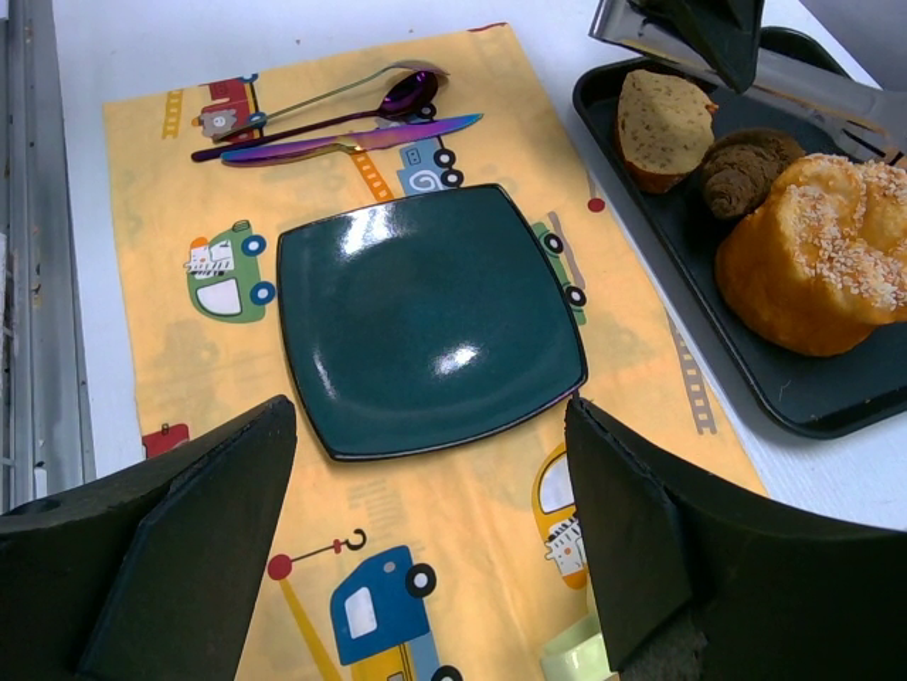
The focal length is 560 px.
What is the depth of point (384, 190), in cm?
43.3
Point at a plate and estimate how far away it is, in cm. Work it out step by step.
Location: (430, 325)
Opposite edges: (288, 361), (559, 283)
Apparent size = √((559 − 288)² + (361 − 283)²) = 282 px
True size ≈ 18.5 cm
Depth = focal length × true size / apparent size = 560 × 18.5 / 282 = 36.7 cm
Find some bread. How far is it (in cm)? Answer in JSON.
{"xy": [662, 134], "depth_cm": 43.6}
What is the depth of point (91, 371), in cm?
36.5
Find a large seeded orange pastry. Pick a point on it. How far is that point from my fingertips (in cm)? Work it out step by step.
Where the fingertips would meet: at (430, 410), depth ≈ 14.9 cm
Large seeded orange pastry: at (811, 270), depth ≈ 33.3 cm
Ahead = object depth − fingertip depth = 33.3 − 14.9 = 18.4 cm
Right of the fingertips ≈ 22.3 cm
Down from the fingertips ≈ -6.4 cm
Distance = √(ahead² + right² + down²) = √(18.4² + 22.3² + (-6.4)²) = 29.6 cm
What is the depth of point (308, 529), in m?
0.33
